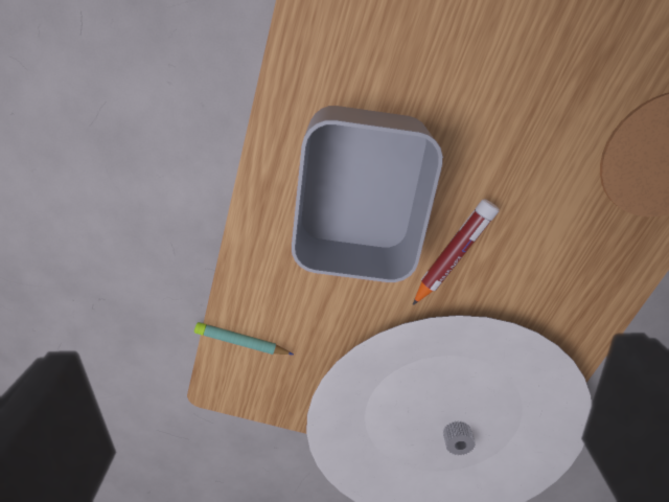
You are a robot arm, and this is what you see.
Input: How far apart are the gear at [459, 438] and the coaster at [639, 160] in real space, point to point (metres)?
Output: 0.291 m
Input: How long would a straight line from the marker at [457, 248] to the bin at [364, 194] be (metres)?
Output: 0.086 m
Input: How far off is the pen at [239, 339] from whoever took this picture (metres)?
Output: 0.422 m
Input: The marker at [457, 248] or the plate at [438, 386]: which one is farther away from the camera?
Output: the plate
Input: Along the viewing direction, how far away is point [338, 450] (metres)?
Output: 0.474 m
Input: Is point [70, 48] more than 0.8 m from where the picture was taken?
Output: nope
